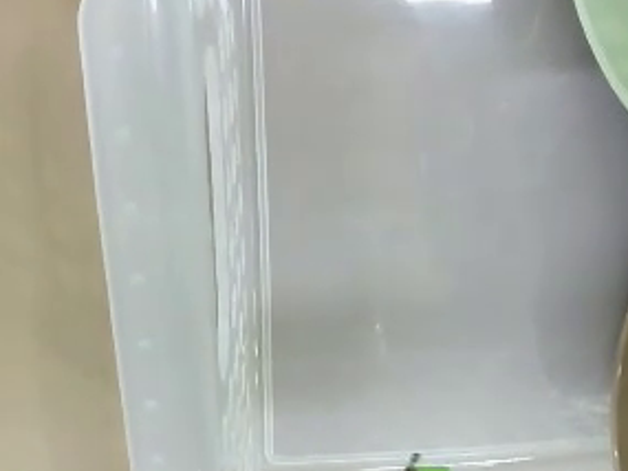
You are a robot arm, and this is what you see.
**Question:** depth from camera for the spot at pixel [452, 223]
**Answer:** 18.7 centimeters

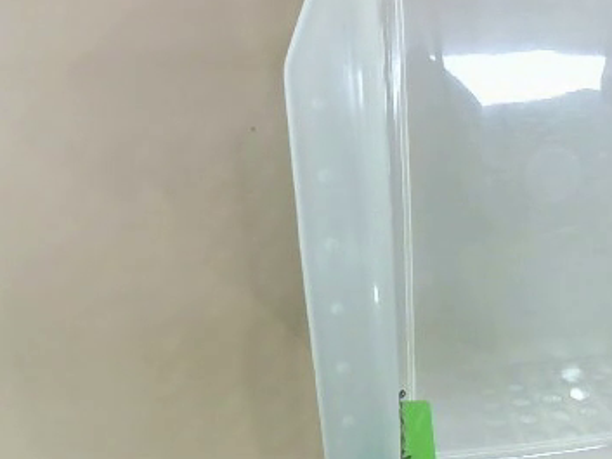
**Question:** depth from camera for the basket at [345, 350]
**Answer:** 9.3 centimeters

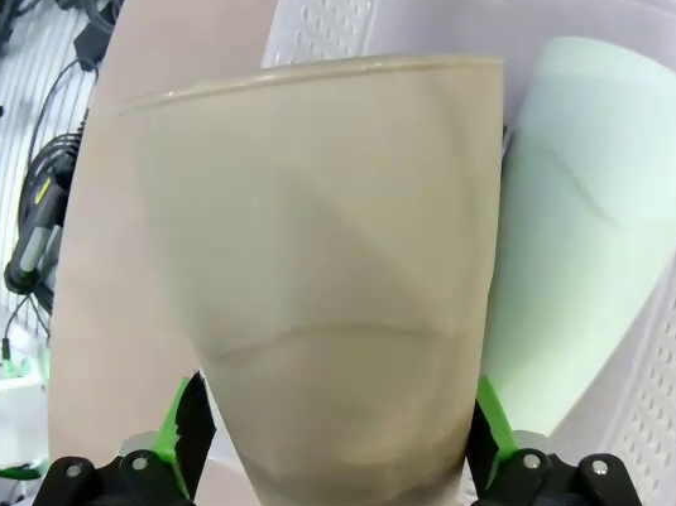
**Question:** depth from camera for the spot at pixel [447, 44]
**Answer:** 22.2 centimeters

